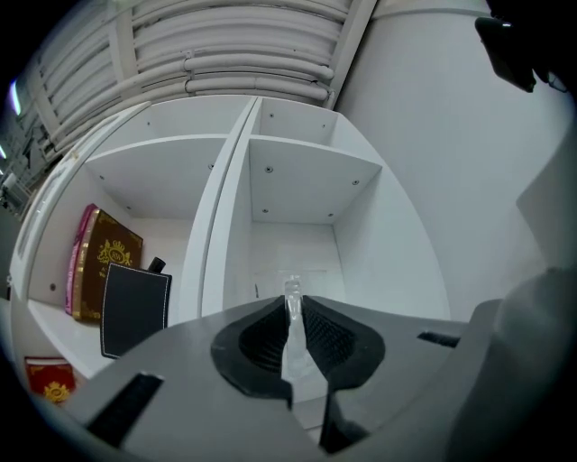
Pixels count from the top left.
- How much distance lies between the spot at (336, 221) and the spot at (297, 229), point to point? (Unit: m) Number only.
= 0.123
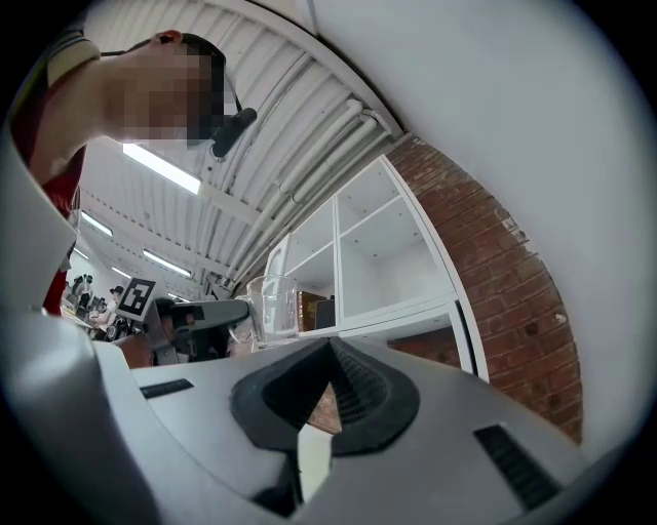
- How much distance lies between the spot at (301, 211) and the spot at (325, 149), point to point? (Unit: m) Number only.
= 0.688
